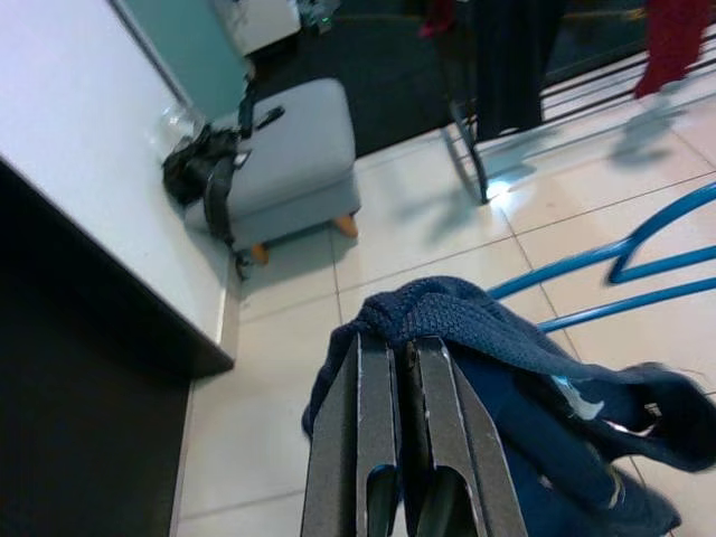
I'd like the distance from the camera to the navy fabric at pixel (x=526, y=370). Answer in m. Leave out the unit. 0.117
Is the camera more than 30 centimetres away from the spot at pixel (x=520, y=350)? No
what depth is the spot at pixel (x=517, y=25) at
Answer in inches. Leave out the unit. 42.1
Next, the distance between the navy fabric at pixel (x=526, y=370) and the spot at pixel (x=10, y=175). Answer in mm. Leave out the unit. 956
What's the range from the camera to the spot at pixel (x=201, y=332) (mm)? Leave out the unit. 1119
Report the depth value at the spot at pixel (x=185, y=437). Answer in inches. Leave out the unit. 42.9
